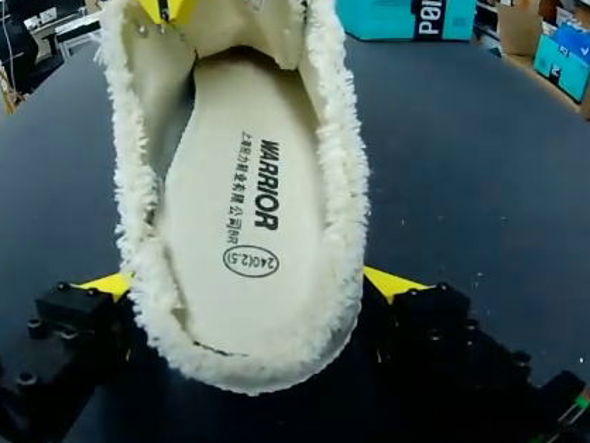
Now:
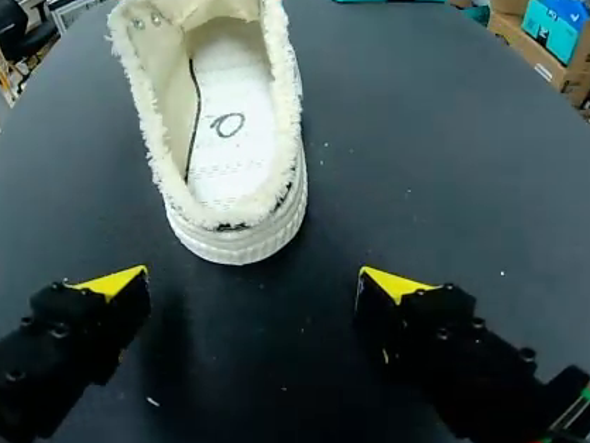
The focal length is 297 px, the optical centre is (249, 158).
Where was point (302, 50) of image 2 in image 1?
hidden
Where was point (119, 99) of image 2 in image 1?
[105, 139]
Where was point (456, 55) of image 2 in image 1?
[495, 97]
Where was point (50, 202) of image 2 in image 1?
[8, 258]
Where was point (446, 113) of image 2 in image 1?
[501, 164]
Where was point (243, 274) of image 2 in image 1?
[254, 401]
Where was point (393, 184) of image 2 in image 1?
[457, 263]
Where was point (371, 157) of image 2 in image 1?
[428, 227]
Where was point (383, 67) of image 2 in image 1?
[423, 111]
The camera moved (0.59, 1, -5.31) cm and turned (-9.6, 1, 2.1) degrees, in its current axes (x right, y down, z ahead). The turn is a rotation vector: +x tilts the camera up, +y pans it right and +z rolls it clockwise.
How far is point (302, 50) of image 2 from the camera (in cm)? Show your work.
In image 1: hidden, so can't triangulate
Depth by eye ~ 27.7 cm
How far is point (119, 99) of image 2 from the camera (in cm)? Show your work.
In image 1: (105, 139)
Lens distortion: too large to triangulate
Depth by eye ~ 25.9 cm
